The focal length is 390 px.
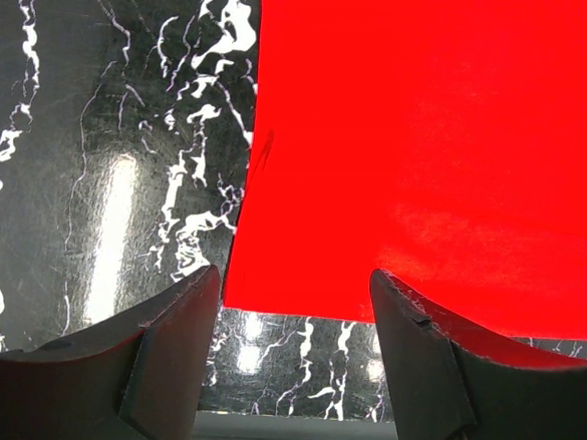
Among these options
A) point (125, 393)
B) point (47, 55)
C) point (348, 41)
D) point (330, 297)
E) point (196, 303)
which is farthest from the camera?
point (330, 297)

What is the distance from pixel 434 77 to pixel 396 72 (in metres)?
0.033

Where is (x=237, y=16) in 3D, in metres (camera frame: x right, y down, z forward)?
(-0.039, -0.142, 0.273)

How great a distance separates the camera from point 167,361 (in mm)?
91

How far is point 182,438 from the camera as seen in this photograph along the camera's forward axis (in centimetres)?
10.4

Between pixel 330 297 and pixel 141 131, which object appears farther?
pixel 330 297

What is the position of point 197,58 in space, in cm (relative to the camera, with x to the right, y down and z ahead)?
(-6.6, -11.1, 27.1)

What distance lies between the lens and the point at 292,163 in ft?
0.960

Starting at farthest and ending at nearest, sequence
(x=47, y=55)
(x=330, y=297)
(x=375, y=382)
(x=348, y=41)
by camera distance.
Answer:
(x=375, y=382) > (x=330, y=297) > (x=348, y=41) > (x=47, y=55)

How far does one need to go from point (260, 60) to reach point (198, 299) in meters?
0.213

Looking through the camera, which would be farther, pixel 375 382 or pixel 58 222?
pixel 375 382

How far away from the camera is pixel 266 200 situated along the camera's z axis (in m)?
0.293

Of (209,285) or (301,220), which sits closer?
(209,285)

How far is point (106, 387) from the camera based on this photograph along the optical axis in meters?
0.063

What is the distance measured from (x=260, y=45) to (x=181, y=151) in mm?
94

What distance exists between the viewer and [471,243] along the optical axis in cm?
33.9

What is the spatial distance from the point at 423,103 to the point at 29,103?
28.0 centimetres

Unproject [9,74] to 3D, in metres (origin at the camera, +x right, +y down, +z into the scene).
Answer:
(-0.178, -0.091, 0.247)

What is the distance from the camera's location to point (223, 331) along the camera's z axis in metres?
0.304

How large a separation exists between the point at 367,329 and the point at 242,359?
0.109 metres

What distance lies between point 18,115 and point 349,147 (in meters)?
0.225

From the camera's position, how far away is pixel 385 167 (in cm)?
31.1

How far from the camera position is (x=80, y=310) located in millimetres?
277
